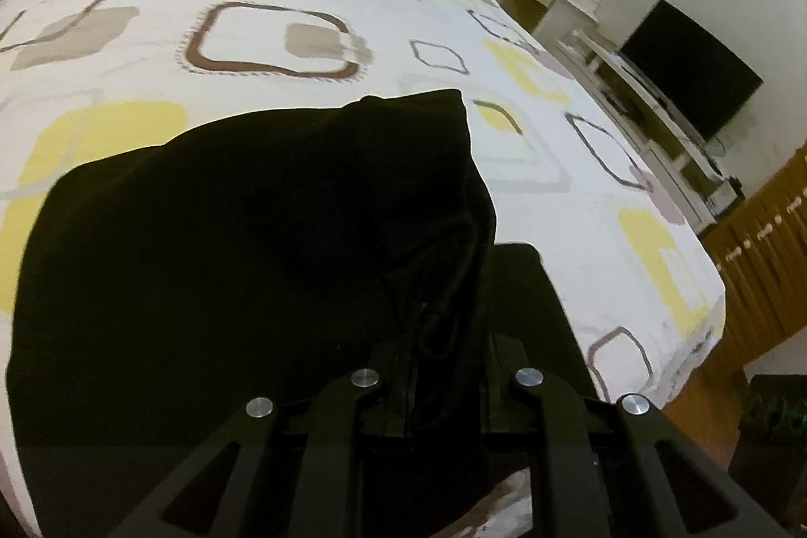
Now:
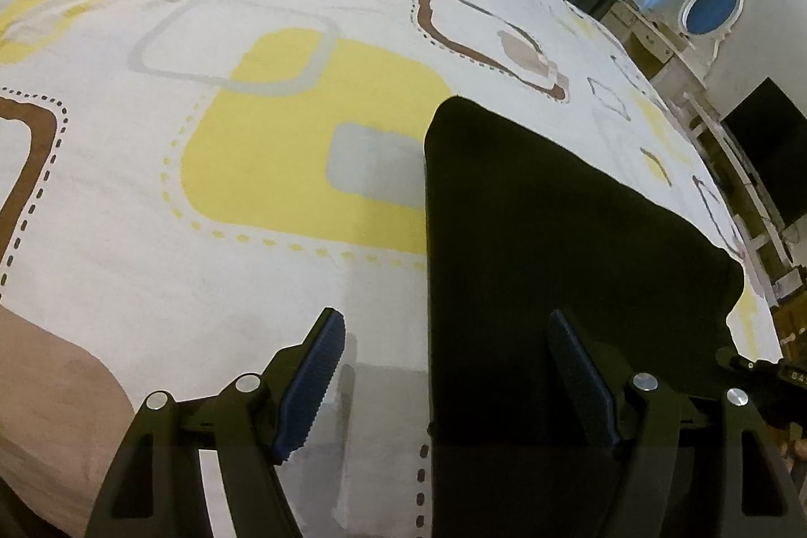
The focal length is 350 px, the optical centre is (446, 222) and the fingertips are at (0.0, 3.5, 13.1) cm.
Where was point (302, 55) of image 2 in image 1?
[64, 140]
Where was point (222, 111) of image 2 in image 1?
[8, 221]
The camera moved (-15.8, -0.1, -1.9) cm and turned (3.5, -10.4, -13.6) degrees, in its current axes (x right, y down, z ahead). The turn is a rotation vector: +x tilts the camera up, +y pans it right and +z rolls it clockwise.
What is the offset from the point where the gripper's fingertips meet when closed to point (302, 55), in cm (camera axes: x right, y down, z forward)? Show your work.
Same point in image 1: (64, 140)
Lens distortion: too large to triangulate
Estimated depth: about 22.8 cm
Right of the camera: about -11.0 cm
Down from the camera: about -12.7 cm
Offset = (right, down, depth) - fingertips = (-11.0, -12.7, 22.8) - (0.0, 3.5, 13.1) = (-11.0, -16.2, 9.7) cm
Between the fingers? no
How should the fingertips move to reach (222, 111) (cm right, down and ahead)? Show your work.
Same point in image 1: (8, 221)
Lens distortion: too large to triangulate
Estimated depth: about 16.5 cm
Right of the camera: about -13.0 cm
Down from the camera: about -6.5 cm
Offset = (right, down, depth) - fingertips = (-13.0, -6.5, 16.5) - (0.0, 3.5, 13.1) = (-13.0, -10.0, 3.4) cm
Between the fingers? no
